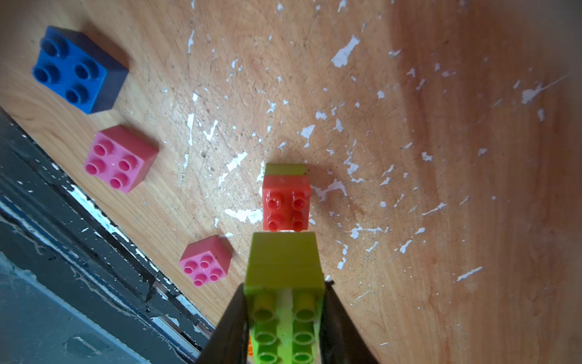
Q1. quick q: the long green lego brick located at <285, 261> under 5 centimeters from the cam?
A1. no

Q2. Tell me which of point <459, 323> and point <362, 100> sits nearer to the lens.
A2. point <362, 100>

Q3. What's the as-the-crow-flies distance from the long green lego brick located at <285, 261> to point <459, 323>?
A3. about 31.4 centimeters

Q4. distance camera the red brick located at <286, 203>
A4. about 13.4 centimeters

